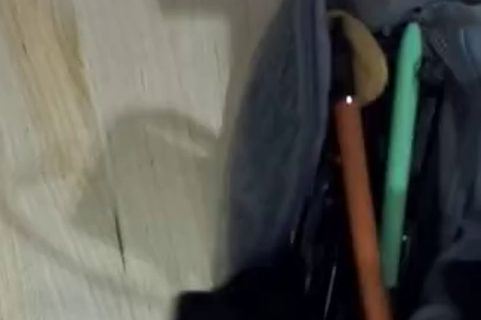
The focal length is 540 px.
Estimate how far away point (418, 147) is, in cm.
23.3
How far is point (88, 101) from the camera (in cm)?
25.2
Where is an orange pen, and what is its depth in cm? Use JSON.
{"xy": [360, 225], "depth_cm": 22.2}
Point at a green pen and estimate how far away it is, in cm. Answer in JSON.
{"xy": [401, 151], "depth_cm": 22.9}
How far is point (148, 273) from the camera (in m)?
0.280
